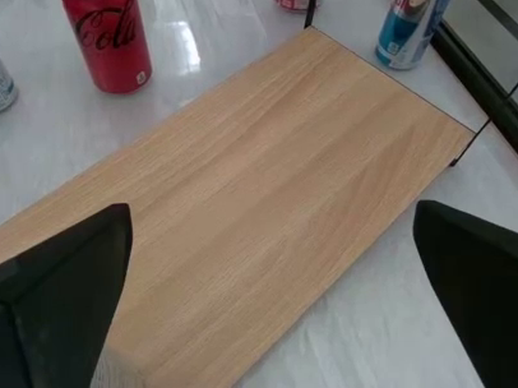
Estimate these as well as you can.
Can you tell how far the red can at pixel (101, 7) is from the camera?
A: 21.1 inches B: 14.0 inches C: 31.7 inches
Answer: B
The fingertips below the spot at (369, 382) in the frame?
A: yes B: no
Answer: B
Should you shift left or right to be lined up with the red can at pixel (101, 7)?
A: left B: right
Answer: A
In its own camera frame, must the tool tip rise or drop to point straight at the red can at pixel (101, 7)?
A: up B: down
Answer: A
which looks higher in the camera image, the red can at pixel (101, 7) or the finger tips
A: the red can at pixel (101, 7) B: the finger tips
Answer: A
